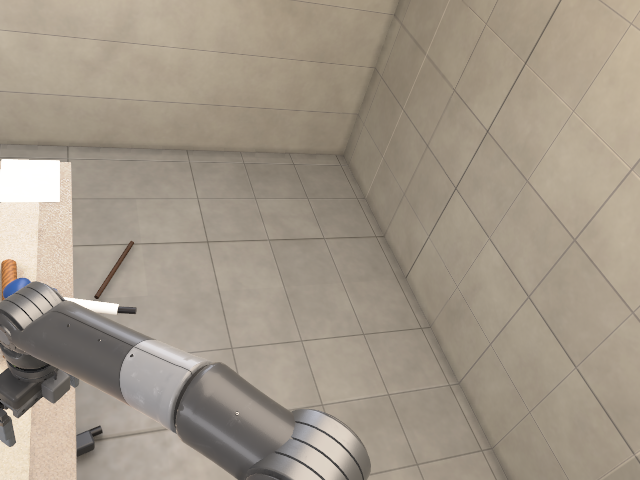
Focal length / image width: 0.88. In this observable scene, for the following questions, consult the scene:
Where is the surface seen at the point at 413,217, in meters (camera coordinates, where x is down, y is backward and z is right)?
(-0.110, -2.762, 0.457)

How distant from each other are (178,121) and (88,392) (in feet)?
4.951

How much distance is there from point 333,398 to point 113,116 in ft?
5.762

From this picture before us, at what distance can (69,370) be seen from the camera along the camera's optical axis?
63.1 centimetres

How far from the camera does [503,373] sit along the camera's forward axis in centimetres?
219.9

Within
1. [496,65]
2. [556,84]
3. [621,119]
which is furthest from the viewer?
[496,65]

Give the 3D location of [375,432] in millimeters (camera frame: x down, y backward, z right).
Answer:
(746, -2188, 215)

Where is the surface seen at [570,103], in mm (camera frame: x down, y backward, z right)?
(-450, -1862, 826)

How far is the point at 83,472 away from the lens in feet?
5.939

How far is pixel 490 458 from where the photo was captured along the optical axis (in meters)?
2.242

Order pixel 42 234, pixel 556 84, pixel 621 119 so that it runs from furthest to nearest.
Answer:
pixel 556 84, pixel 621 119, pixel 42 234

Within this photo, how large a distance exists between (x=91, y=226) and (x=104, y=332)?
2.081 m

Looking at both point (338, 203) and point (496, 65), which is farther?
point (338, 203)

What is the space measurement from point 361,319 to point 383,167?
88.4 centimetres

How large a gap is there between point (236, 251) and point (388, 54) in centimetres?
129.4

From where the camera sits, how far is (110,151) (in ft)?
9.629

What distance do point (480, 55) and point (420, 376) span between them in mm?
1358

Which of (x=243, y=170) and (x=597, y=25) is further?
(x=243, y=170)

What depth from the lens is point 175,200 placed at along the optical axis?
9.203ft

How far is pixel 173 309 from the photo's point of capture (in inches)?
92.27

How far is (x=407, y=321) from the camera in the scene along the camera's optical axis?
2.643 m

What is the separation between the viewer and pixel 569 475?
6.272 feet

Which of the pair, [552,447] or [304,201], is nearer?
[552,447]
